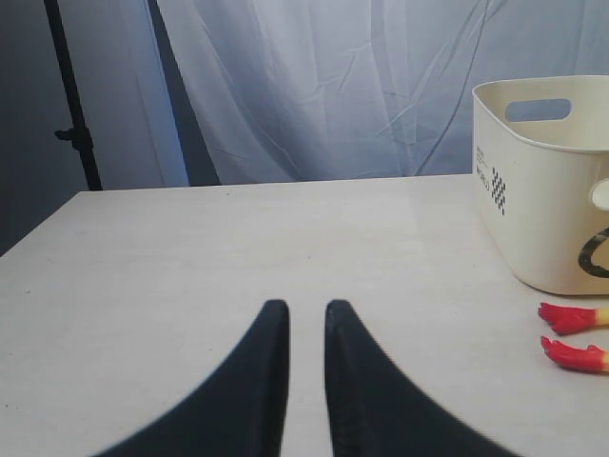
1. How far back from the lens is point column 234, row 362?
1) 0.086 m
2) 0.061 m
1)
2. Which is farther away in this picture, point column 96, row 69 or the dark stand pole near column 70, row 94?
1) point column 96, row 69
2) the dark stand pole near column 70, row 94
1)
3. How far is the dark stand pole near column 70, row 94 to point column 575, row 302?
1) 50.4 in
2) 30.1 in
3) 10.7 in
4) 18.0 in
2)
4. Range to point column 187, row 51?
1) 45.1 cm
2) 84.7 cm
2)
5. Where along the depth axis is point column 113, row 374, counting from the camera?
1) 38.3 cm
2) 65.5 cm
1)
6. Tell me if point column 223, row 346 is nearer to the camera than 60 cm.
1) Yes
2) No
1)
